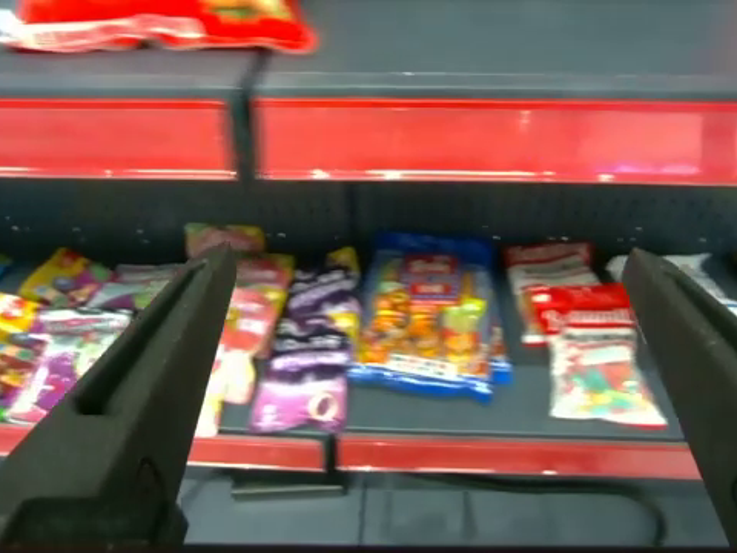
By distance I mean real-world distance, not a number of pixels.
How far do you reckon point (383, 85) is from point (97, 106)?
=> about 0.144 m
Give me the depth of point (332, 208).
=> about 0.671 m
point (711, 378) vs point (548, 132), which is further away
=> point (548, 132)
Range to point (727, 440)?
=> about 0.083 m
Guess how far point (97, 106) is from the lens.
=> about 0.261 m
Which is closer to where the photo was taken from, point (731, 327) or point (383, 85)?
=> point (731, 327)
